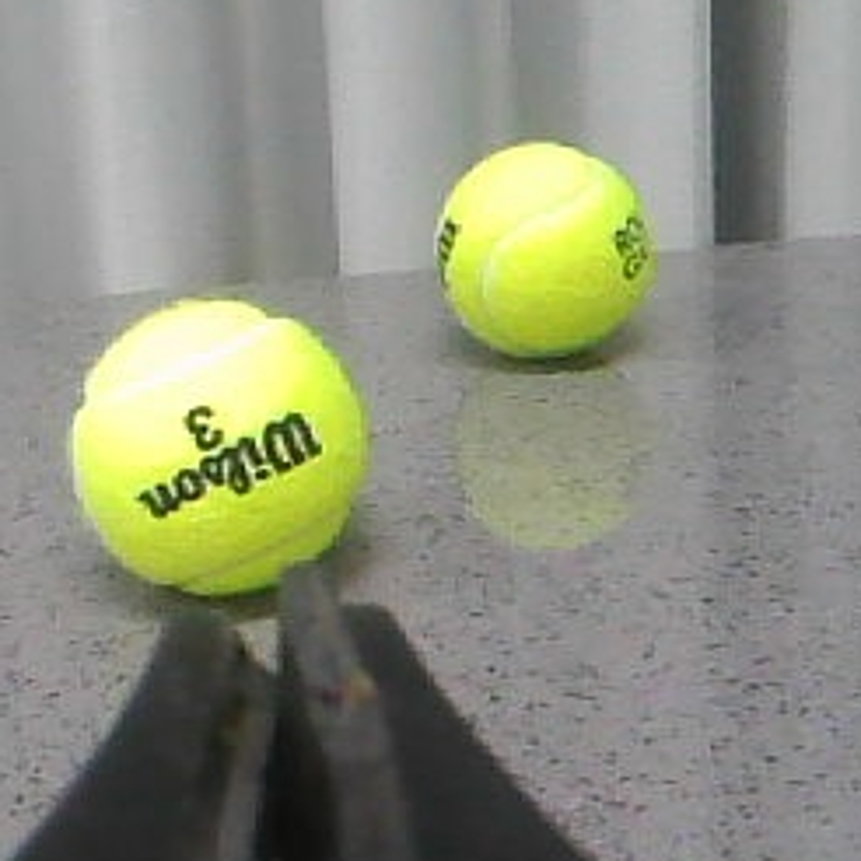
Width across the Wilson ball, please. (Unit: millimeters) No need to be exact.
68mm.

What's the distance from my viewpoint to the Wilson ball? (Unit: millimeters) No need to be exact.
370mm.

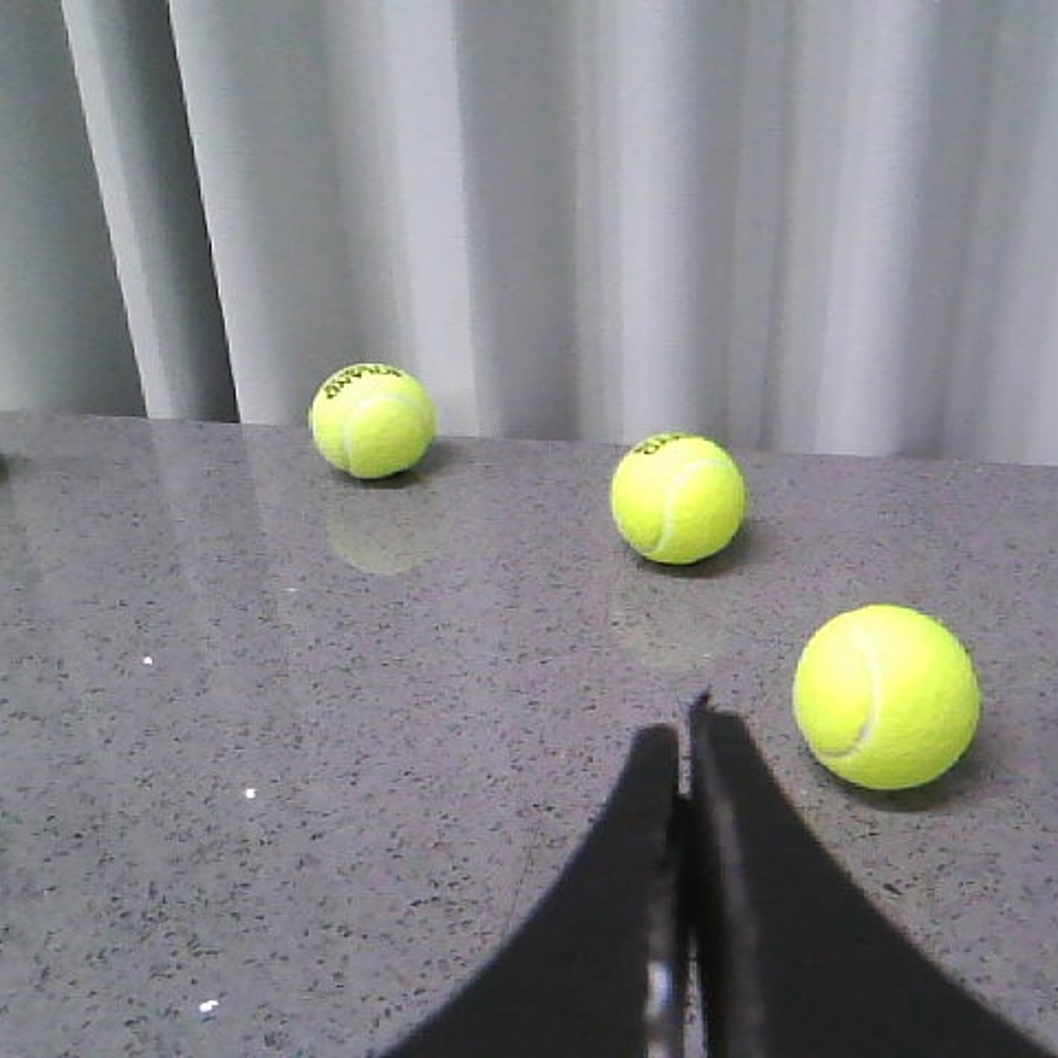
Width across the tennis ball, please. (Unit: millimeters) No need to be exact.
67mm.

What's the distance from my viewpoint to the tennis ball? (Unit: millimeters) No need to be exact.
372mm.

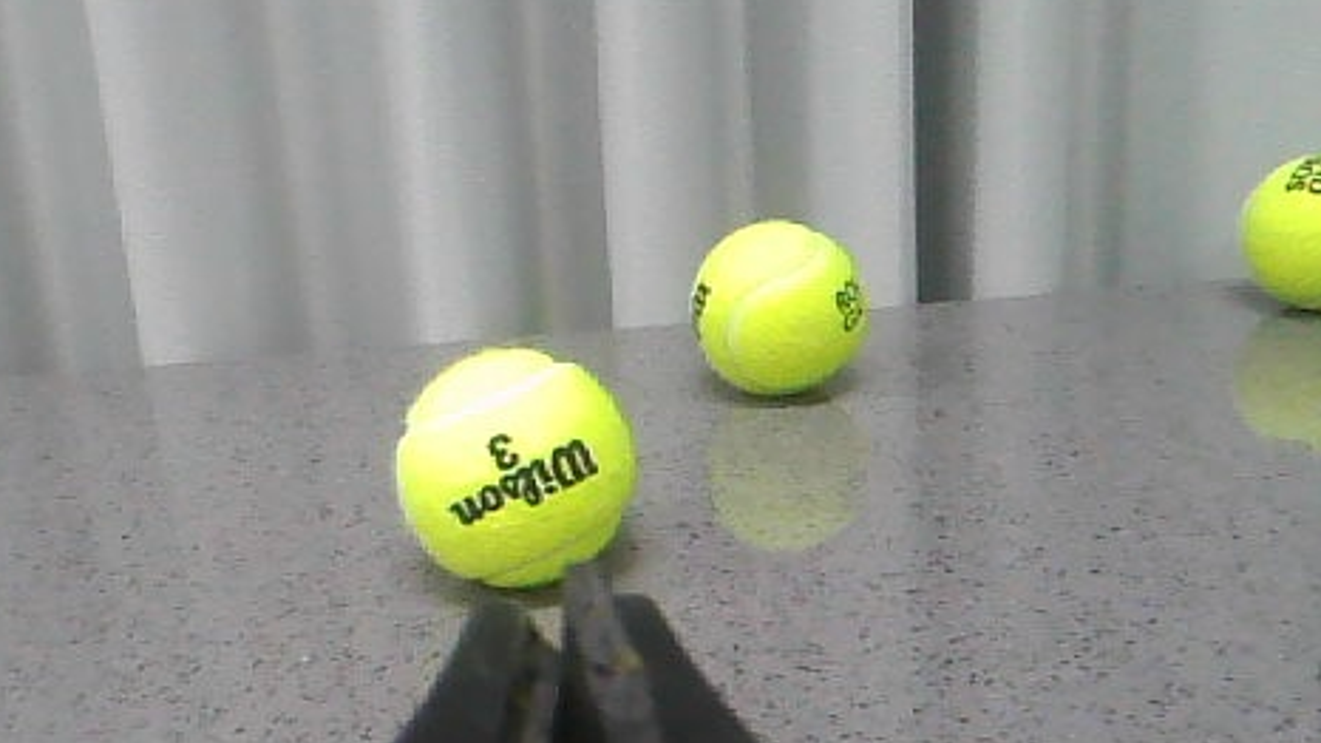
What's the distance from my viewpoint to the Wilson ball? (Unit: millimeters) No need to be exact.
371mm.

